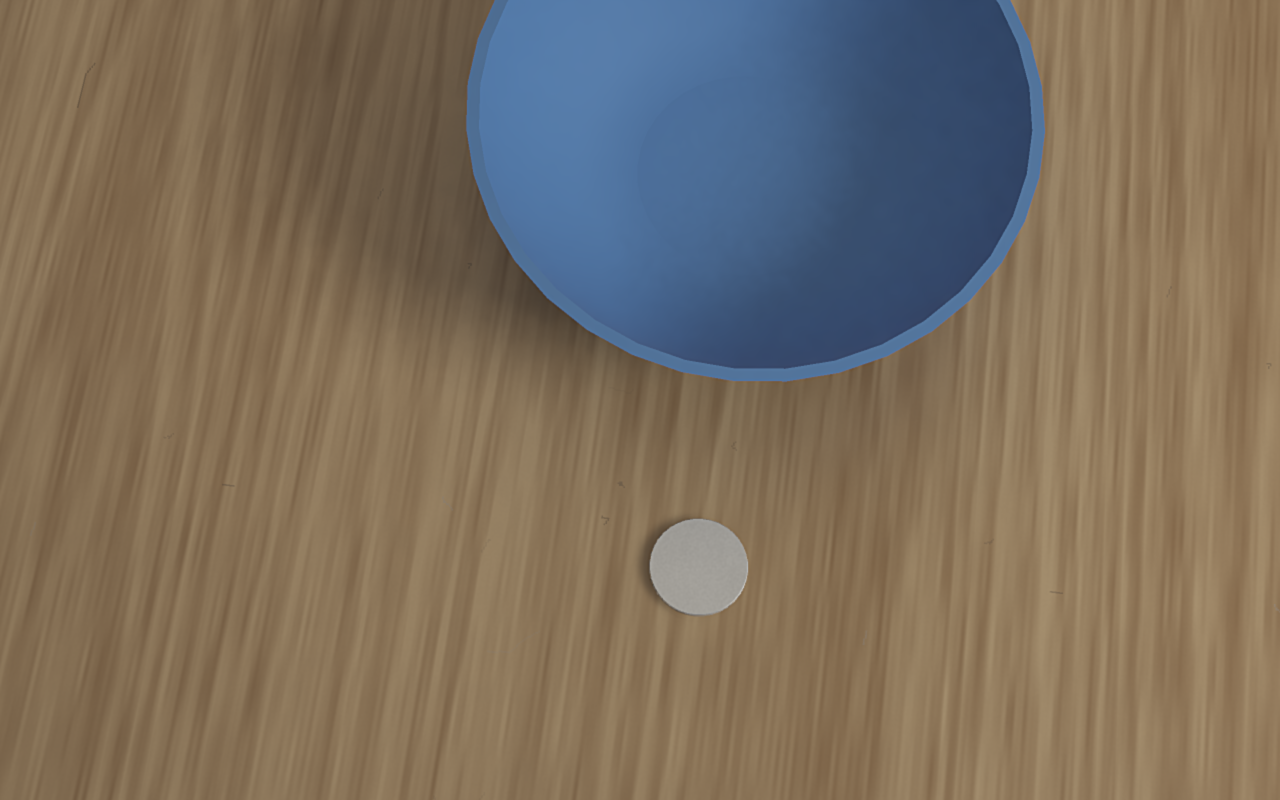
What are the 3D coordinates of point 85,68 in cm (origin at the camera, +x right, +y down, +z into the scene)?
(-14.6, -8.7, 49.5)

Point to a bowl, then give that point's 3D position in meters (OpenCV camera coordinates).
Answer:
[756, 169], at (0.030, -0.059, 0.483)

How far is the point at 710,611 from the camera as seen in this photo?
1.476 ft

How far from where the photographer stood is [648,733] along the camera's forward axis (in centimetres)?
44.3

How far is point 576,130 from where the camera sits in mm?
479

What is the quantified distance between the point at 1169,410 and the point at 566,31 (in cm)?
17.8

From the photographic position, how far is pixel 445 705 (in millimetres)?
445

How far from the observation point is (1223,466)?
0.46 meters

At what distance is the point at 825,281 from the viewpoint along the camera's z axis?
0.47m

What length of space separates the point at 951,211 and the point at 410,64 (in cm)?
14.7

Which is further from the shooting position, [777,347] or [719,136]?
[719,136]

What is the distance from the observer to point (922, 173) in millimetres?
476

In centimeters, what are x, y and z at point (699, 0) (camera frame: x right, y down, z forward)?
(1.5, -10.4, 48.8)

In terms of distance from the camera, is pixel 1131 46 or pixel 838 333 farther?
pixel 1131 46

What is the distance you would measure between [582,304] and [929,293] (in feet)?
0.27

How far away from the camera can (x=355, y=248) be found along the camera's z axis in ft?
1.57

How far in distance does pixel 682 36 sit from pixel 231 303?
0.14 metres

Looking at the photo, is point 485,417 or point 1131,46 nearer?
point 485,417
